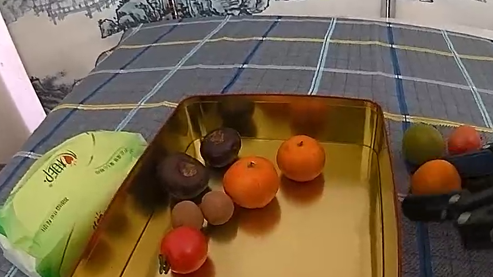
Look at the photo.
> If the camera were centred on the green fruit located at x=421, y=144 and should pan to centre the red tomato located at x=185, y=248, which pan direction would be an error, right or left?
right
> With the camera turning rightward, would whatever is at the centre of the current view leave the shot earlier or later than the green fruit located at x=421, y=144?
earlier
